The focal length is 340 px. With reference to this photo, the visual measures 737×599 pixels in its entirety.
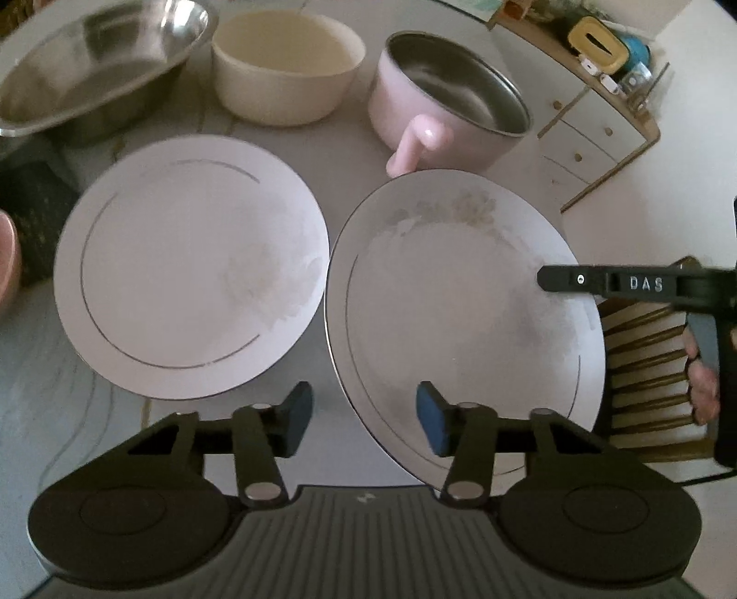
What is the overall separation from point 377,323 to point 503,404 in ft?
0.304

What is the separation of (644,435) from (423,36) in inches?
34.97

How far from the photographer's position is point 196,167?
181mm

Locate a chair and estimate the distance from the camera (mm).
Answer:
[645, 369], 626 mm

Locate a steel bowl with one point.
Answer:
[92, 79]

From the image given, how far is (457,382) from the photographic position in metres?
0.189

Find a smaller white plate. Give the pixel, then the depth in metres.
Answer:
(189,267), 0.169 metres

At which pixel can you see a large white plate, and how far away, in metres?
(461, 314), 0.205 metres

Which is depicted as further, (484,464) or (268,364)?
(268,364)

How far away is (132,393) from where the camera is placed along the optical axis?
13.8 centimetres

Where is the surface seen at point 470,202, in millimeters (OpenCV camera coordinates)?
(69, -68, 212)

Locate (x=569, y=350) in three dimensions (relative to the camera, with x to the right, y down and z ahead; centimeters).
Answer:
(14.3, 3.1, 21.1)

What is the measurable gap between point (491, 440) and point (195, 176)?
0.673ft

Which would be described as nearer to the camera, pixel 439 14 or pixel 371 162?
pixel 371 162

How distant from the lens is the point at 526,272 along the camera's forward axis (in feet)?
0.728

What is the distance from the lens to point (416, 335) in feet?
0.618

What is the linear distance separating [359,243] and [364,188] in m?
0.065

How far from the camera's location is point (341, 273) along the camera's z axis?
0.173 m

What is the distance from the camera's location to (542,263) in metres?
0.222

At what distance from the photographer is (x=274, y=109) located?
19.3 centimetres

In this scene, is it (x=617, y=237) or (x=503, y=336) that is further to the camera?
(x=617, y=237)

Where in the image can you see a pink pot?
(452, 102)

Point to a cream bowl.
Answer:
(286,69)
